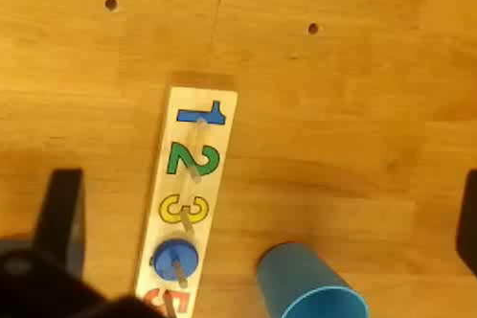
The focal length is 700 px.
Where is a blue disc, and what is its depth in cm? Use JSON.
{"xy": [172, 254], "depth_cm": 57.8}
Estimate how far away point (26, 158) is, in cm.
54.6
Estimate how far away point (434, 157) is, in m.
0.605
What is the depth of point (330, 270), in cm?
58.8
